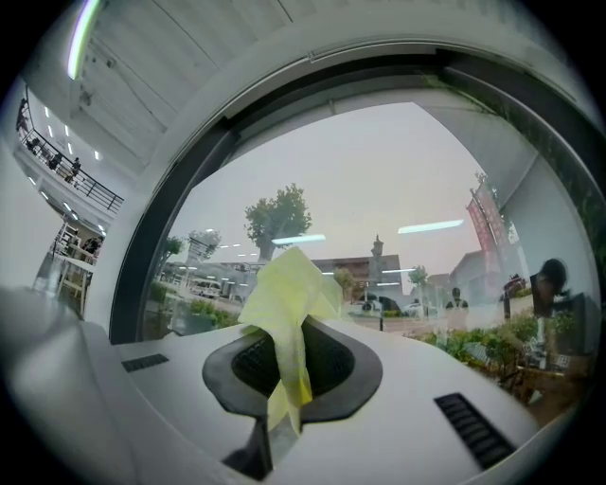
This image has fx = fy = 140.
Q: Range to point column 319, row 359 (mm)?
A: 89
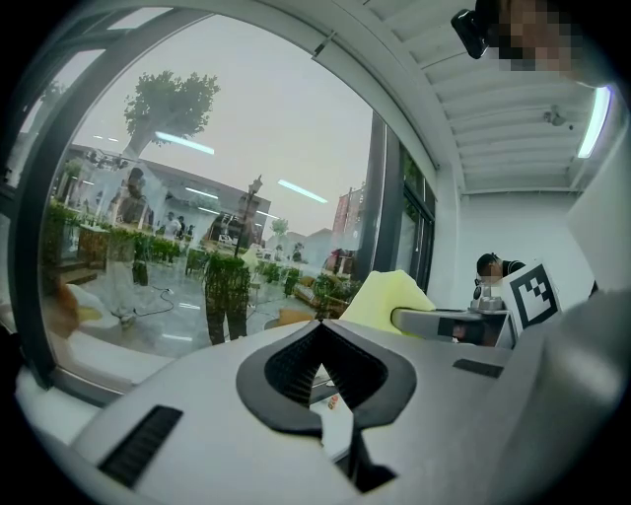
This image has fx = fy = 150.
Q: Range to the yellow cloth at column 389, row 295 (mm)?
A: 163
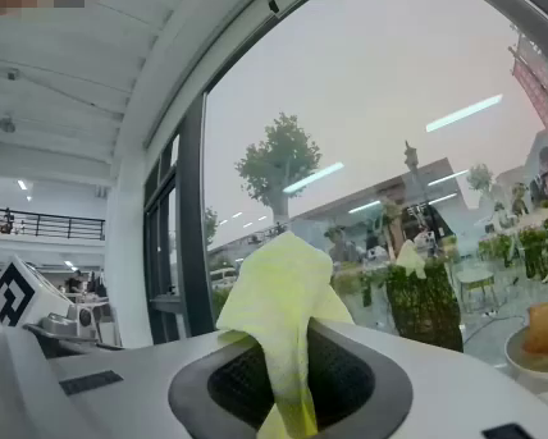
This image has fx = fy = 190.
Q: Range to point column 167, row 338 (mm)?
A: 1356
